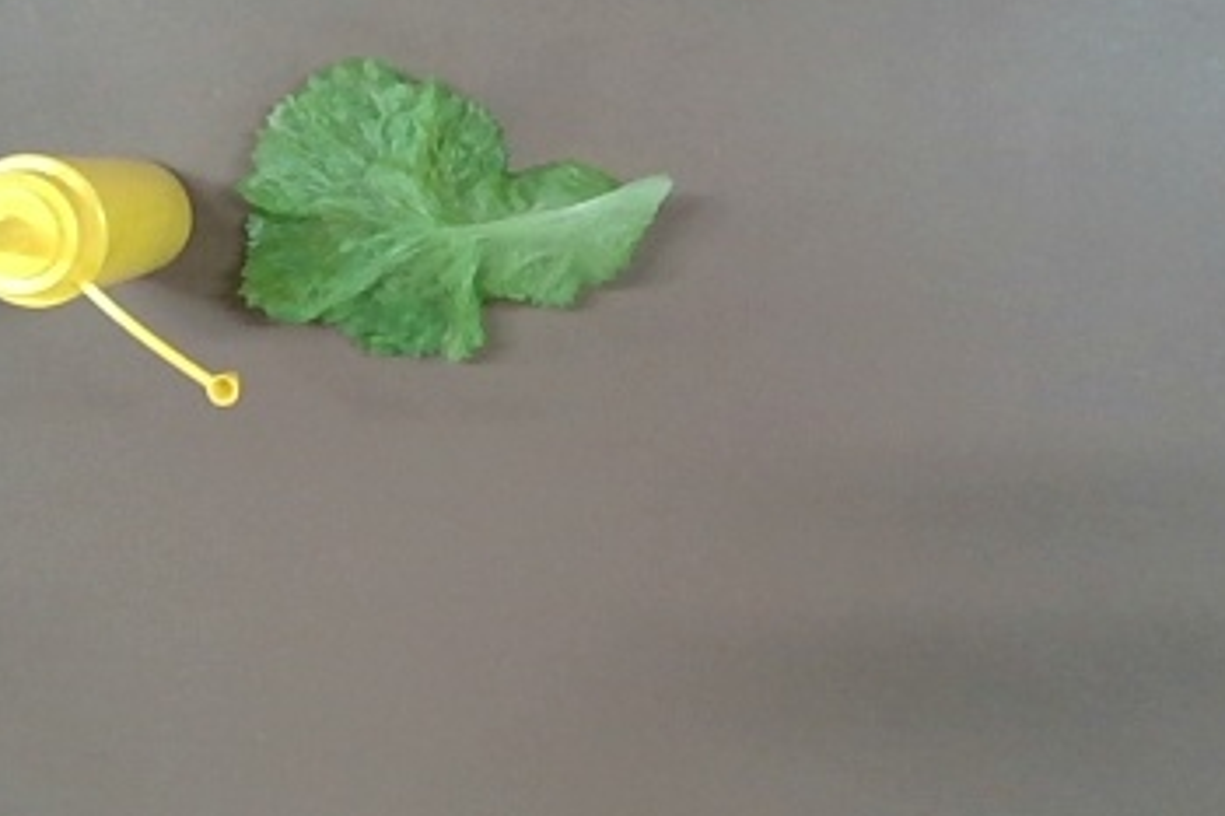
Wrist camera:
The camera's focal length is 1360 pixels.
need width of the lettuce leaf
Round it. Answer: Around 11 centimeters
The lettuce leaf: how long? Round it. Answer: Around 15 centimeters
